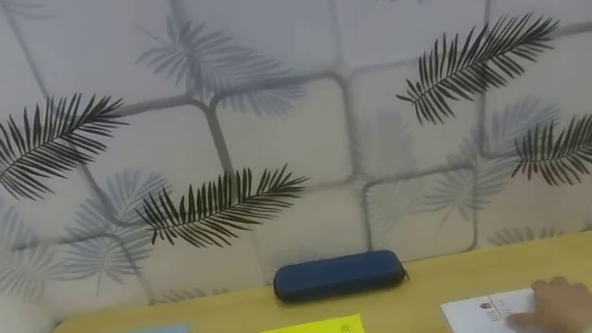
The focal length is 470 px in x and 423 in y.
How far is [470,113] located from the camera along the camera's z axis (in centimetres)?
71.2

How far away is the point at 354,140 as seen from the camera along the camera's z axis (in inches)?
28.45

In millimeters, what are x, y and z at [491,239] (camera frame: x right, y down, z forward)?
(350, 144, 821)

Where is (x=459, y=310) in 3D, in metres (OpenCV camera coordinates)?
(0.248, 0.242, 0.687)

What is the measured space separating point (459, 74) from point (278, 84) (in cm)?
25.9

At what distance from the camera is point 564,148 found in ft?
2.434

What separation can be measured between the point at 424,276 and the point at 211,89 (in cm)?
48.0

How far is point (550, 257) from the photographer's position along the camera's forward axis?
2.551 ft

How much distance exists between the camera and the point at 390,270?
0.772 metres

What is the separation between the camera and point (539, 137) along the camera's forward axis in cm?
73.1

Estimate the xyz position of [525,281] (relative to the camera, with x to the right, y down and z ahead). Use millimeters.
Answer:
(371, 205, 732)

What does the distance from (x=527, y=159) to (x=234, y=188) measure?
1.544 ft

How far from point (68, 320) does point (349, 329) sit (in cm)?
48.9

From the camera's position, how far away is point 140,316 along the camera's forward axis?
2.706 feet

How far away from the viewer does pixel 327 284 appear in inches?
30.56

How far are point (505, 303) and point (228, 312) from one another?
443mm

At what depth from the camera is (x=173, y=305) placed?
83.4 cm

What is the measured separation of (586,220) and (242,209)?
609 millimetres
